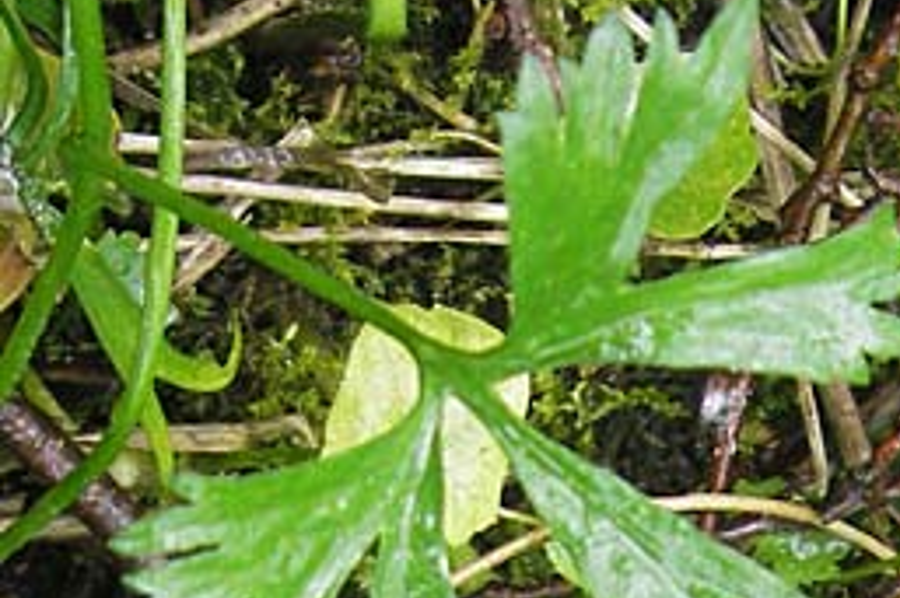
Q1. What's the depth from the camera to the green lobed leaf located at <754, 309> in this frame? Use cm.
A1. Around 29.0cm

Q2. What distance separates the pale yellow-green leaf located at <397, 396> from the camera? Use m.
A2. Around 0.332m

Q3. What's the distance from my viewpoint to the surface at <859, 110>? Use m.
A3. Around 0.357m

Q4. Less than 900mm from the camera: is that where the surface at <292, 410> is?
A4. Yes

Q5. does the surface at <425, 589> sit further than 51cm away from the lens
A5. No

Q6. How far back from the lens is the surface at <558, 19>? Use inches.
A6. Around 14.1in

